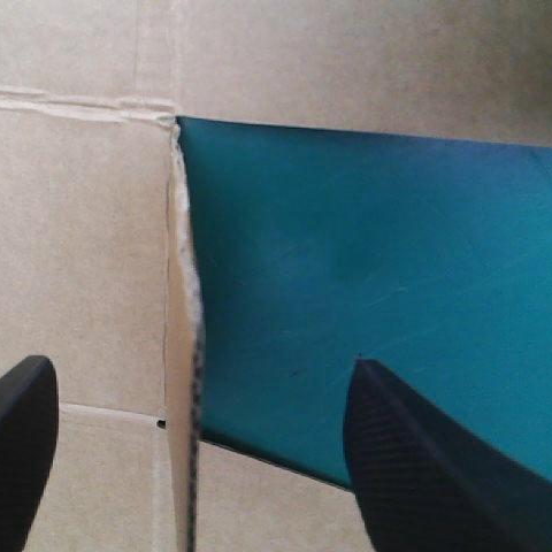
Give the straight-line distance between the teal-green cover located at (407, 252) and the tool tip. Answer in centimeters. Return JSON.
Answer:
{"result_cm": 6.8}
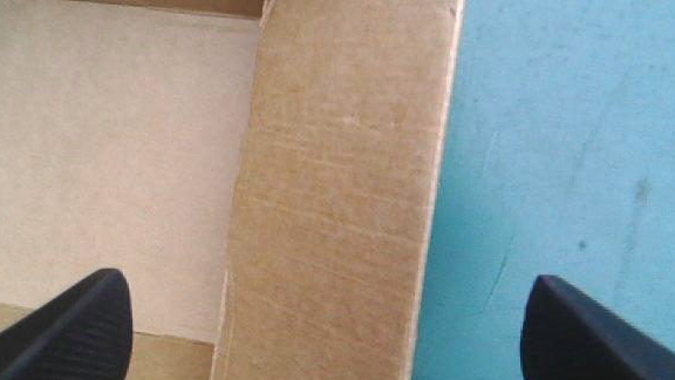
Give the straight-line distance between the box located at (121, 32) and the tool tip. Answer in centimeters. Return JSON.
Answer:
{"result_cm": 24.4}
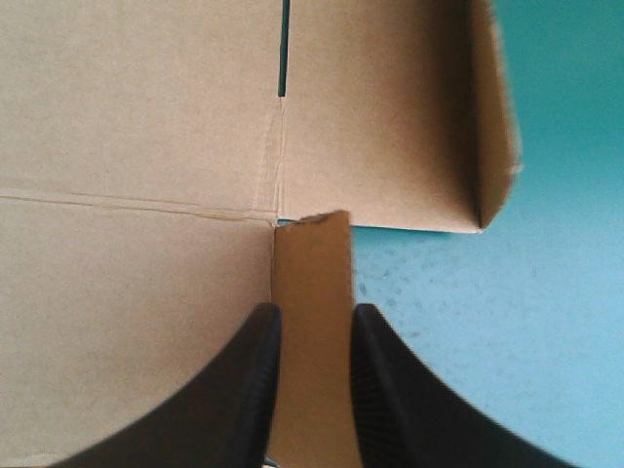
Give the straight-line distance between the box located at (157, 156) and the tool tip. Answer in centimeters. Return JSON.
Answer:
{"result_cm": 12.3}
